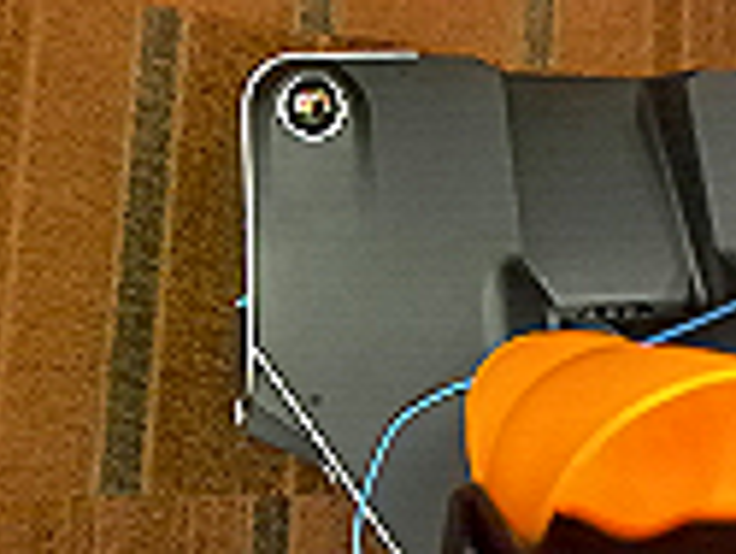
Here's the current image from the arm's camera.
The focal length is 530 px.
How far into the scene is the surface at (209, 244), counting from the camera? Use a full sentence.
=> Seen from the camera, the surface at (209, 244) lies at a depth of 27.2 in.
camera to the surface at (579, 279) distance pls
Use a full sentence.
=> The depth of the surface at (579, 279) is 18.9 in.
Measure the straight-line distance from the surface at (579, 279) to the surface at (350, 209). Use a full sentence.
=> The distance from the surface at (579, 279) to the surface at (350, 209) is 8.7 in.
I'd like the distance from the camera to the surface at (574, 521). Use a full sentence.
=> The distance from the camera to the surface at (574, 521) is 4.6 in.
Which is closest to the camera between the surface at (362, 362) and the surface at (521, 521)? Use a full sentence.
=> Of the surface at (362, 362) and the surface at (521, 521), the one in front from the camera's view is the surface at (521, 521).
How far back from the lens is the surface at (350, 209)? Use a full sentence.
=> The surface at (350, 209) sits 17.2 in from the camera.
Find the distance between the surface at (338, 144) and the camera. Use a full sentence.
=> Seen from the camera, the surface at (338, 144) lies at a depth of 17.5 in.
